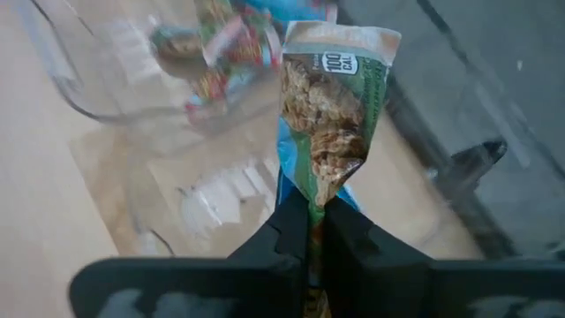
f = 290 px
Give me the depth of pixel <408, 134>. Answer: Close to 31.1 cm.
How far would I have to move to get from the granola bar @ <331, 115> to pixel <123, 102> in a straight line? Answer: approx 24.6 cm
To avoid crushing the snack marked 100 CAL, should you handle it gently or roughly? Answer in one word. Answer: Gently
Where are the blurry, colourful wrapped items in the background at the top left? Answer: In a clear container
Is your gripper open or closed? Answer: Your gripper is closed on a snack wrapper.
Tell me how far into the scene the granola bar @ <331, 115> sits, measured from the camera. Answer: Around 9.0 cm.
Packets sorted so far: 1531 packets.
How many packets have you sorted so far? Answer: 1531 packets
